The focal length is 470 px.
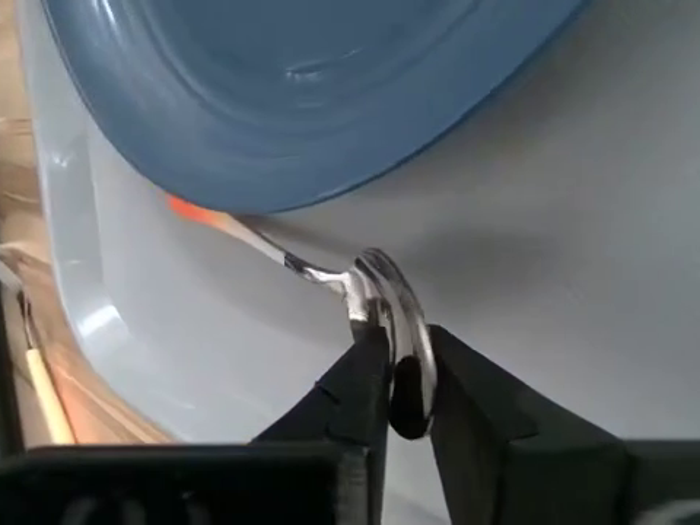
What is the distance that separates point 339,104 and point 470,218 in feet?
0.16

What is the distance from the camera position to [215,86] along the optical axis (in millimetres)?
167

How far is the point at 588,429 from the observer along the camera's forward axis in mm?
60

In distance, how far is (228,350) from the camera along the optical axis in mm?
207

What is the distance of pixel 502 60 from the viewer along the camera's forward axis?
0.08 meters

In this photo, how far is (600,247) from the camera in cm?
10.7

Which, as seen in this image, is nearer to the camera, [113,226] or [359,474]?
[359,474]

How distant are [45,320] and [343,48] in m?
0.35

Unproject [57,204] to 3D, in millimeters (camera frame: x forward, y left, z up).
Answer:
(259, 158, 31)

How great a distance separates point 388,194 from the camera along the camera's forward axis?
142 mm

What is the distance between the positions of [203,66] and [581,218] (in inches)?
5.42

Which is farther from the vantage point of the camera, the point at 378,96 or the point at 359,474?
the point at 378,96

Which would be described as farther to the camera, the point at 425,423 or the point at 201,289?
the point at 201,289

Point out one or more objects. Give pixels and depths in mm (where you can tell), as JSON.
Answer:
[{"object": "plate", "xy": [324, 88], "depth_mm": 141}, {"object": "handle", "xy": [199, 215]}]

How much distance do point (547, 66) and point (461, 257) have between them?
0.05 metres

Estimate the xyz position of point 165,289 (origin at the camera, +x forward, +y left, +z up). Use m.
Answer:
(0.233, 0.090, -0.013)

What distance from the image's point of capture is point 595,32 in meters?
0.10

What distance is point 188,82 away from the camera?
0.17 metres
